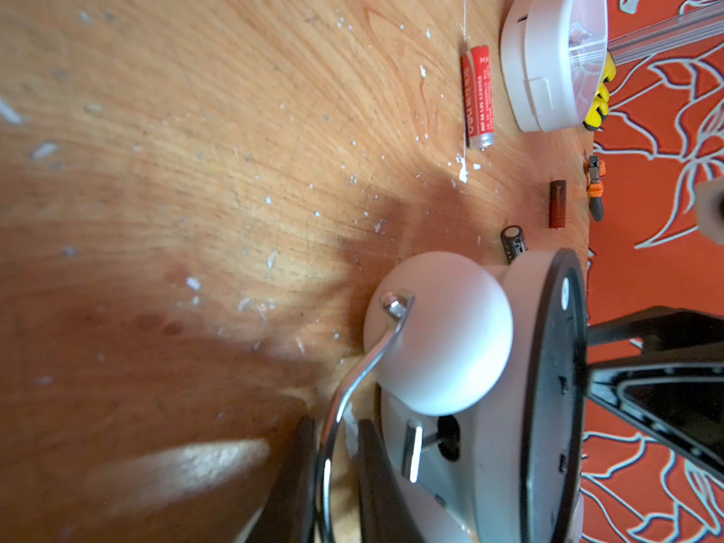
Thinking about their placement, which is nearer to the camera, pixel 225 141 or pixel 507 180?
pixel 225 141

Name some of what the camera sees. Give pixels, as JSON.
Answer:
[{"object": "wire handle", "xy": [351, 382]}]

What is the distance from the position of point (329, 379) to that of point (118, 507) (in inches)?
2.37

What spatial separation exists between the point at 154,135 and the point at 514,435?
0.114 meters

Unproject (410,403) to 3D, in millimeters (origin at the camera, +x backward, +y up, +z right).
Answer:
(-93, -37, 14)

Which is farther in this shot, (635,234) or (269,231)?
(635,234)

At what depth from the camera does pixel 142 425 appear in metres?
0.063

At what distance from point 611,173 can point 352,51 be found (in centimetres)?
72.9

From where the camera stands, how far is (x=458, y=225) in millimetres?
177

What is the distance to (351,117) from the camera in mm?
107

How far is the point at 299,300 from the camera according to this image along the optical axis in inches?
3.68

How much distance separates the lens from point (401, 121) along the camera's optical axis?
0.131 meters

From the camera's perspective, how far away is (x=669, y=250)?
22.63 inches

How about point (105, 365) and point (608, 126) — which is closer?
point (105, 365)

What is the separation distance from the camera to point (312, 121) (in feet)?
0.309

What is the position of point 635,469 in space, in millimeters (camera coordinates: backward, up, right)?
(-587, -329, 482)

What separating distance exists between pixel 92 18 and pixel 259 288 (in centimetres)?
6.2

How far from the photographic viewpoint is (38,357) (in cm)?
5.0
